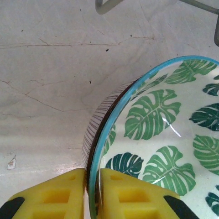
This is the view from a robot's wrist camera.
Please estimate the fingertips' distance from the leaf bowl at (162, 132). Around 7.6 cm
